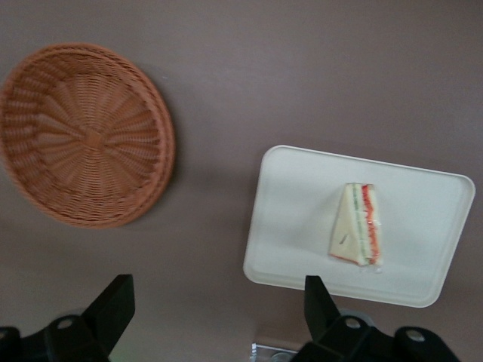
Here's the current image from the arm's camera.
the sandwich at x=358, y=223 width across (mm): 79
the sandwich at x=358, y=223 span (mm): 140
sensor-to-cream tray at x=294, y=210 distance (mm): 533
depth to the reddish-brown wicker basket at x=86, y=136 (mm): 502
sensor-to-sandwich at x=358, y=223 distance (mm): 482
